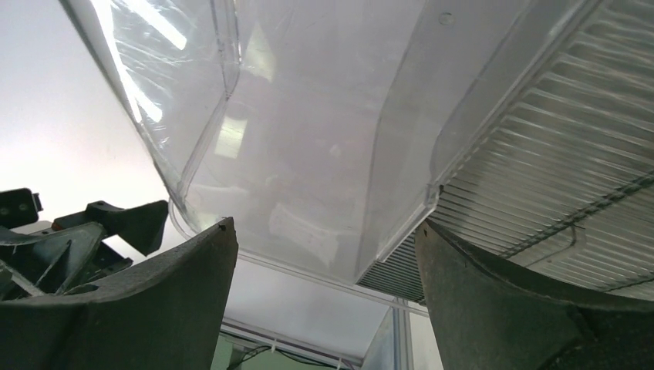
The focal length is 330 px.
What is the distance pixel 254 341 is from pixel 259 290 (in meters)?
0.14

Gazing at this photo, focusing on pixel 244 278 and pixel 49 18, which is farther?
pixel 244 278

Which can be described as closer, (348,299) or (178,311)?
(178,311)

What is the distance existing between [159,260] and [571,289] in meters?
0.11

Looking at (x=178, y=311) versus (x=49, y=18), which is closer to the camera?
(x=178, y=311)

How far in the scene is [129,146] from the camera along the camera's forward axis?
2.095ft

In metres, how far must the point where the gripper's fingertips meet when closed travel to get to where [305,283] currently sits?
0.60

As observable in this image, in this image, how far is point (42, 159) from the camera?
0.68 metres

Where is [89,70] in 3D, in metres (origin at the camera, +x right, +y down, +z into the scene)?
(-0.428, -0.204, 0.585)

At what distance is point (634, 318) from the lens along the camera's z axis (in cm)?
4.4

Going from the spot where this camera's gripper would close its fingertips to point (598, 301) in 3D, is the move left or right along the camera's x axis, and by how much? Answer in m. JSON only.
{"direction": "right", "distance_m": 0.049}

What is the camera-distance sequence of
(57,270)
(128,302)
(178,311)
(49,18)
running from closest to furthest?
1. (128,302)
2. (178,311)
3. (57,270)
4. (49,18)

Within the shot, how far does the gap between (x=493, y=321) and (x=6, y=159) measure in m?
0.96

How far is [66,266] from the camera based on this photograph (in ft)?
1.00

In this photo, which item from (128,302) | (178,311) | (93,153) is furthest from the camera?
(93,153)

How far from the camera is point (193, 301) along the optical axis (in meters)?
0.10

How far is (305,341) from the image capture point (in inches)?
31.24

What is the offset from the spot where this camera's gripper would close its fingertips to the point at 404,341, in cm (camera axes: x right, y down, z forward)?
(12.8, 24.9, 41.2)

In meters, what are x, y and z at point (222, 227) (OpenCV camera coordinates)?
(-0.041, 0.016, 0.128)

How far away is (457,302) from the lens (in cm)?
10.0

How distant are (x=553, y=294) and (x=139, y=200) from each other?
765 mm

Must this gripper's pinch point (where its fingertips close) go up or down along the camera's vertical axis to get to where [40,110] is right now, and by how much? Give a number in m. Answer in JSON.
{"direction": "up", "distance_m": 0.161}

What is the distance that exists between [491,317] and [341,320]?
2.375ft

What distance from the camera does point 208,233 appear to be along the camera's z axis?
0.12 m

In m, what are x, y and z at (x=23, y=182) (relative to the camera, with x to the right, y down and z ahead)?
(-0.668, -0.006, 0.717)

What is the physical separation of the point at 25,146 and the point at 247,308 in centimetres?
57.8

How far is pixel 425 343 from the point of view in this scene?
47.8 centimetres
